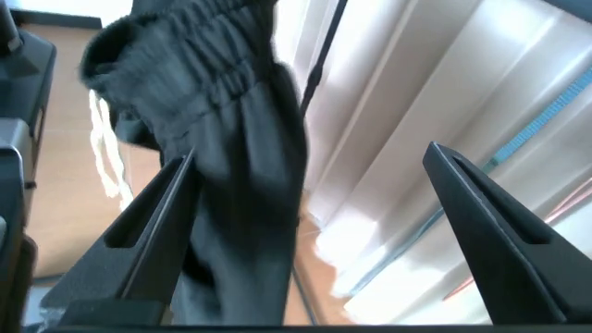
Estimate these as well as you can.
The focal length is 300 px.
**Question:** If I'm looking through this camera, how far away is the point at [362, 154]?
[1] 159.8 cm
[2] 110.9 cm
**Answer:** 2

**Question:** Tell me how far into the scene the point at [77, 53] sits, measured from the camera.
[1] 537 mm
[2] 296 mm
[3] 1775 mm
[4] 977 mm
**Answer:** 3

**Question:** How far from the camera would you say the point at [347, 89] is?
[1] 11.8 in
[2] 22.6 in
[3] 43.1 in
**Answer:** 3

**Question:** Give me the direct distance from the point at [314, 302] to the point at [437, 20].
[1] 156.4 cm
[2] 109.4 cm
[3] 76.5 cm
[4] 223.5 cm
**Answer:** 2

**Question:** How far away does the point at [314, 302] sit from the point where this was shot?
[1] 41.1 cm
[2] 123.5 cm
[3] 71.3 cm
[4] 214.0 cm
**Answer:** 2

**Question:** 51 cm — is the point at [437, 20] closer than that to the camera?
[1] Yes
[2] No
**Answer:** 2

